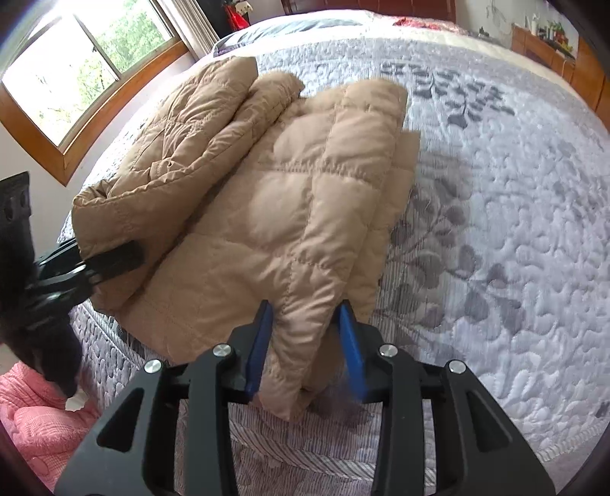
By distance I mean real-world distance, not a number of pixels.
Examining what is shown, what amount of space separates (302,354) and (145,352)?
0.18m

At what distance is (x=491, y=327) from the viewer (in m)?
0.12

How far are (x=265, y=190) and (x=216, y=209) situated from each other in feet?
0.12

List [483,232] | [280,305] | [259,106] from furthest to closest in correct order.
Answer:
1. [259,106]
2. [483,232]
3. [280,305]

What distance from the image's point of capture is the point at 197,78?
192 millimetres

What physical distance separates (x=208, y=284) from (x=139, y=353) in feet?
0.49

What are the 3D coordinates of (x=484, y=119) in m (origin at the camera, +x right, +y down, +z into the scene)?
(0.213, -0.156, 0.183)

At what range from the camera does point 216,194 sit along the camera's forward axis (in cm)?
15.6

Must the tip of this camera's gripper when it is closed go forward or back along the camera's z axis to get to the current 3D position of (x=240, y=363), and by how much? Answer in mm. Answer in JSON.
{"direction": "back", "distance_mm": 56}

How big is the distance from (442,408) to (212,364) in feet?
0.26

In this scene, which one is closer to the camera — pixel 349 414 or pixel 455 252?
pixel 349 414

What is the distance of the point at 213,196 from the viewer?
156mm

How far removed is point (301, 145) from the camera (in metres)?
0.15

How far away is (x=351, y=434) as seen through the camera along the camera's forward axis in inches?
4.56

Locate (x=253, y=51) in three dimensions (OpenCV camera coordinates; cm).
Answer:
(-14.6, -56.1, 47.1)

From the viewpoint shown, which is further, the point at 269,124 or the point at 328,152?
the point at 269,124

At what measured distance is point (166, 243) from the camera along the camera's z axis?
143mm

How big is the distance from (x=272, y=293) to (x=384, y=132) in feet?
0.40

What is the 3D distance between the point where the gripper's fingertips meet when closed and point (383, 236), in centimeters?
6.4

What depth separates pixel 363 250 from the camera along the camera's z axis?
0.422 ft

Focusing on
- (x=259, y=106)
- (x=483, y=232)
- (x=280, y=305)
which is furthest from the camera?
(x=259, y=106)

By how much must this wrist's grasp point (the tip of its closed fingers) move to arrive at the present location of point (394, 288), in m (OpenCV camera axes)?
(0.058, -0.011, 0.018)

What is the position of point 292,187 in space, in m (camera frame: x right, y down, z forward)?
(-0.008, -0.037, 0.136)

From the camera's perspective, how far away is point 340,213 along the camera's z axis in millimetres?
121

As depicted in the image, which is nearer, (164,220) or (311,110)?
(164,220)

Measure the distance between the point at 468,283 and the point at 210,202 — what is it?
19.1 cm

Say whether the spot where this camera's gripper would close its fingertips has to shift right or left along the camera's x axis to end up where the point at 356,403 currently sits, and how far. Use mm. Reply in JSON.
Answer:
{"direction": "right", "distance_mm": 31}
